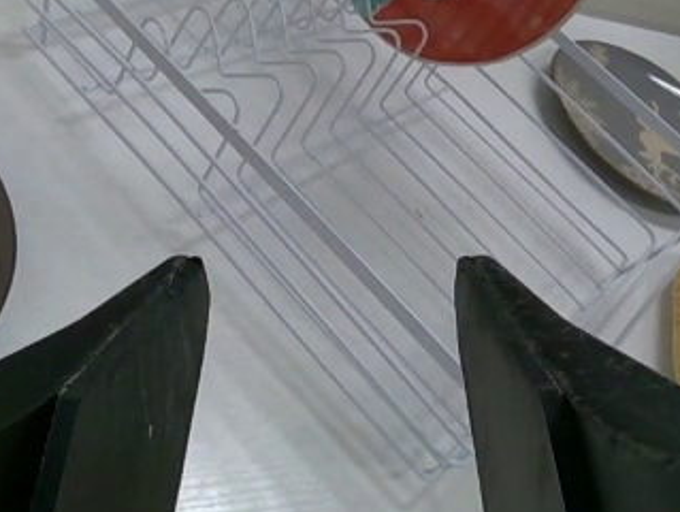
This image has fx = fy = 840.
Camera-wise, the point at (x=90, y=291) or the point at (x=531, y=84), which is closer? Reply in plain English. the point at (x=90, y=291)
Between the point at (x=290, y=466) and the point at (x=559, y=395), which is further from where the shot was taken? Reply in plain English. The point at (x=290, y=466) sits farther back.
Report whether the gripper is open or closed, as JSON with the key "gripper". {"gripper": "open"}
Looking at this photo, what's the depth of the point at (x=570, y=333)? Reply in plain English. The camera is 10.4 cm from the point at (x=570, y=333).
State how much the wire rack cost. Can't tell from the photo.
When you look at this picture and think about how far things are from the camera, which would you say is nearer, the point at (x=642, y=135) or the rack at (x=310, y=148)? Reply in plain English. Closer: the rack
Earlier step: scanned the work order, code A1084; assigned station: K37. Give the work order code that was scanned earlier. A1084
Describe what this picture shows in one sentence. A gripper with two dark fingers is held over a white wire rack on a white surface, with a red round item and a grey patterned dish near the top right.
